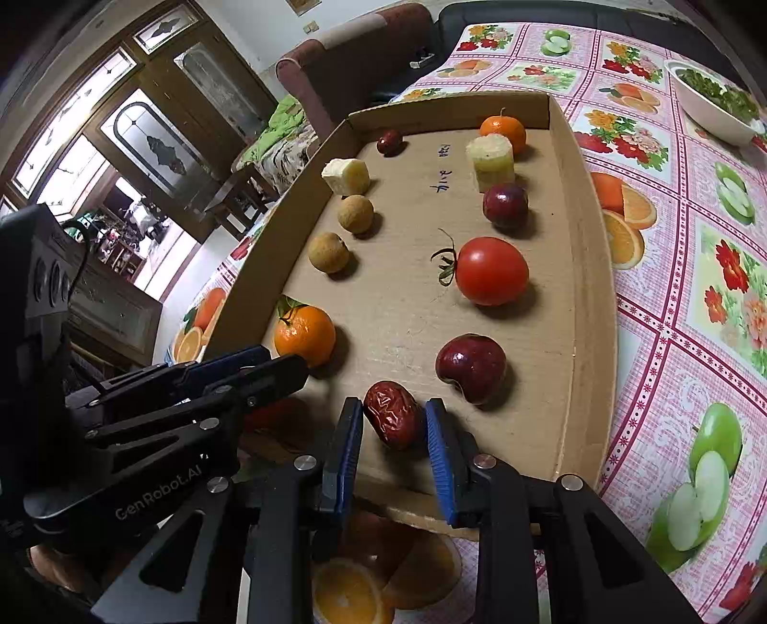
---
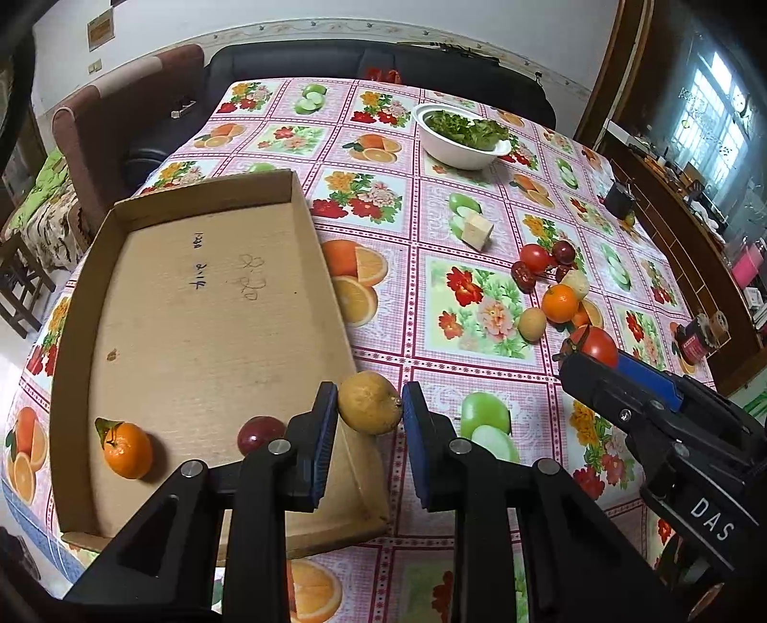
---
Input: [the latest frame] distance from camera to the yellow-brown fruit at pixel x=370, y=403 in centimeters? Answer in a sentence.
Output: That's 10.7 cm.
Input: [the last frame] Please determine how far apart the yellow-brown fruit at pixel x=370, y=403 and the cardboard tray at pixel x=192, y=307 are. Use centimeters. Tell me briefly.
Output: 16.7 cm or so.
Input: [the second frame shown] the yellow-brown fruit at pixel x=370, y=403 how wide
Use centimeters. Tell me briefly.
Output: Just about 2.4 cm.
